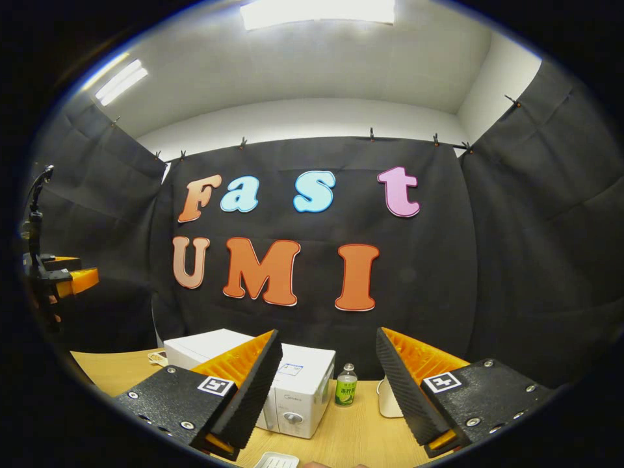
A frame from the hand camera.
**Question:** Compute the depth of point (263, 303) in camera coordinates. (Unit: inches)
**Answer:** 32.3

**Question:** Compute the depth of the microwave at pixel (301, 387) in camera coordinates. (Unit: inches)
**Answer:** 12.3

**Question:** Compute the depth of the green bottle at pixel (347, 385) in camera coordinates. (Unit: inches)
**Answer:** 17.9

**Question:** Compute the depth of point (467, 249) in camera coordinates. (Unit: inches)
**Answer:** 27.4

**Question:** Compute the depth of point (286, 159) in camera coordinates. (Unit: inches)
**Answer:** 40.4

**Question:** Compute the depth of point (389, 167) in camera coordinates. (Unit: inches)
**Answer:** 35.3

